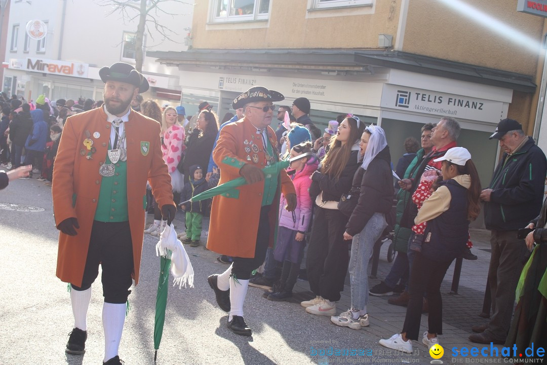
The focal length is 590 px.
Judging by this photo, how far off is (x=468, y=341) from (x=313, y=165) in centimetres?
246

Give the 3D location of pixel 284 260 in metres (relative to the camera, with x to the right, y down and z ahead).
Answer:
(0.12, 0.87, 6.63)

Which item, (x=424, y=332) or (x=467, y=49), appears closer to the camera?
(x=424, y=332)

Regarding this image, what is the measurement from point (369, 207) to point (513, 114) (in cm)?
950

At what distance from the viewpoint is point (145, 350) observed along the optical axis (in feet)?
14.7

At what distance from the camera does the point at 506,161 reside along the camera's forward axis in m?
5.95

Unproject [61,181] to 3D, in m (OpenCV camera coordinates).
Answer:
(-1.44, -0.01, 4.05)

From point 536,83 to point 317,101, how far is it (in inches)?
197

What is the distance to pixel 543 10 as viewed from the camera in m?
7.24

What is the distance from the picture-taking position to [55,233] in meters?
8.28

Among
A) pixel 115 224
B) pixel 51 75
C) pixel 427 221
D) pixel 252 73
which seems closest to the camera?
pixel 115 224

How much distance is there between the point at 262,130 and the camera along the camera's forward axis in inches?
216

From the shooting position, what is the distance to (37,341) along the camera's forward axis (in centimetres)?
440

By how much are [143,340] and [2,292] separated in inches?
65.8

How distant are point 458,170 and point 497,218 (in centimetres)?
95

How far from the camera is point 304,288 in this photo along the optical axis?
7113 mm

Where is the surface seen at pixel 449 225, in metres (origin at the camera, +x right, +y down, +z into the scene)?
(1.50, 0.37, 5.07)

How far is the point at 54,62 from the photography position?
30.7 meters

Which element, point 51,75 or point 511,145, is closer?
point 511,145

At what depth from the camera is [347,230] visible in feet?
18.6

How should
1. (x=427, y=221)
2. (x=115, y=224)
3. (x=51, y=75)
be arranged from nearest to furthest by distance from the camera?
(x=115, y=224)
(x=427, y=221)
(x=51, y=75)

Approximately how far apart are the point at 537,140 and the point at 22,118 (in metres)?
11.7
